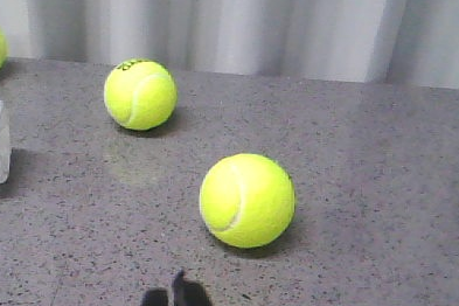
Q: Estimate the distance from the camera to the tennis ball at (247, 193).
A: About 37.7 centimeters from the camera.
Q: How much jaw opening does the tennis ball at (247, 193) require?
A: That'd be about 6.5 centimeters.
